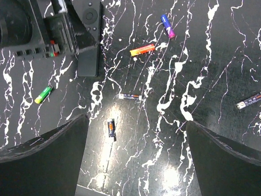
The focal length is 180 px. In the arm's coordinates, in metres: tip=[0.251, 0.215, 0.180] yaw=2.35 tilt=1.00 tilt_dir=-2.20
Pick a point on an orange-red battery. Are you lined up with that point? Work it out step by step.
Orange-red battery: at (142, 49)
Spot straight below the gripper: (160, 124)
Offset right in the image ≈ -0.028 m
Offset up in the image ≈ 0.133 m
Image right, in the arm's axes = (cos(yaw), sin(yaw)) = (cos(2.35), sin(2.35)) = (-0.703, 0.711)
Image up, in the arm's axes = (-sin(yaw), cos(yaw)) = (-0.711, -0.703)
Move = offset right * image right + offset up * image up = -0.028 * (-0.703, 0.711) + 0.133 * (-0.711, -0.703) = (-0.075, -0.113) m
Target = tip + move = (0.251, 0.215) + (-0.075, -0.113) = (0.176, 0.102) m
Length of the move = sqrt((-0.075)^2 + (-0.113)^2) = 0.136 m
Lined up (within 0.02 m)? 0.136 >= 0.02, so no
